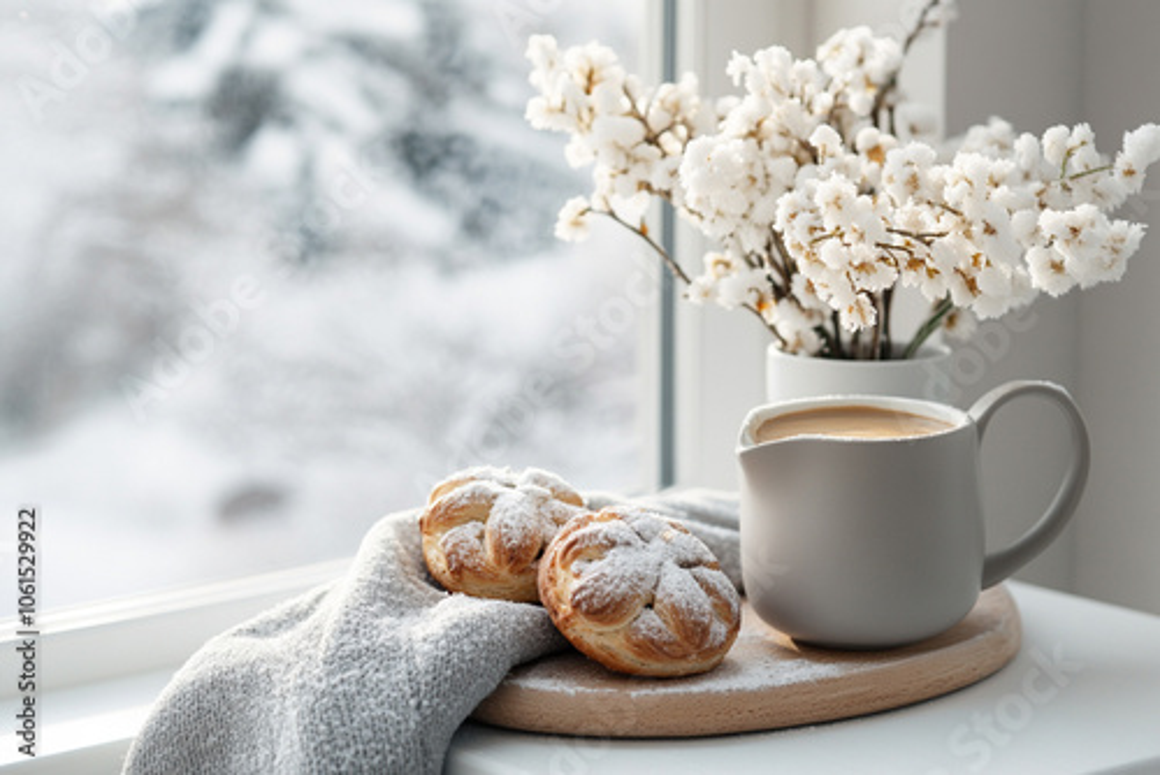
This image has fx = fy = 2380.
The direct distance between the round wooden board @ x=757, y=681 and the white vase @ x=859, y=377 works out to 8 in.
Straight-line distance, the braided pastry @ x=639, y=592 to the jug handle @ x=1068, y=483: 9 in.
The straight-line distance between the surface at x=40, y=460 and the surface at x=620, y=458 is 14 in.
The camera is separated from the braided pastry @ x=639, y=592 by 39 in.
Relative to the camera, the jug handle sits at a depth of 43 in.
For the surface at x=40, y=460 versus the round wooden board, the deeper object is the surface at x=40, y=460.
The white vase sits 44 in from the camera.
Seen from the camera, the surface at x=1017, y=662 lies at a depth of 42 in.
